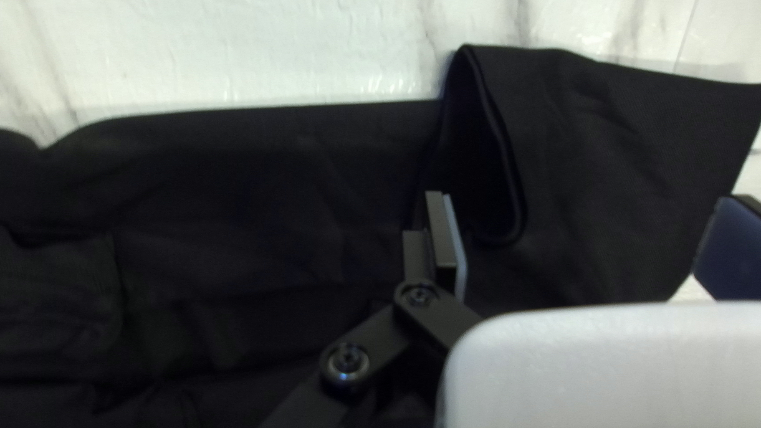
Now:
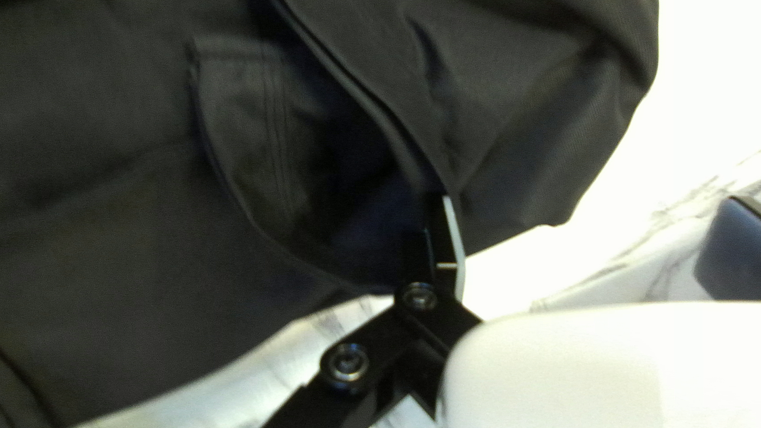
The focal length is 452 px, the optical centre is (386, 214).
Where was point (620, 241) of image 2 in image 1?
out of view
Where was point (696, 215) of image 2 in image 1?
out of view
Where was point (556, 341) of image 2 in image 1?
on the gripper
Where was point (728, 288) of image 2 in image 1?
on the gripper
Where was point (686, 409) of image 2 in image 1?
on the gripper
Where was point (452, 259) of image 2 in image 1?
on the gripper
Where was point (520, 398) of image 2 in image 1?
on the gripper
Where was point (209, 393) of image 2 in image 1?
out of view
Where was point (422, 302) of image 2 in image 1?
on the gripper
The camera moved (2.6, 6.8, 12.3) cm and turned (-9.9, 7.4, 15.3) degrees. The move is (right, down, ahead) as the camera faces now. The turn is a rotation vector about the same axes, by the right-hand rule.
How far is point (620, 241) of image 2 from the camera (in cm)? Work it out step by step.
In image 1: out of view, so can't triangulate
Depth by eye ~ 29.2 cm
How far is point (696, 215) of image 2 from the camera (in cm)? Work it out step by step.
In image 1: out of view, so can't triangulate
Depth by eye ~ 30.6 cm
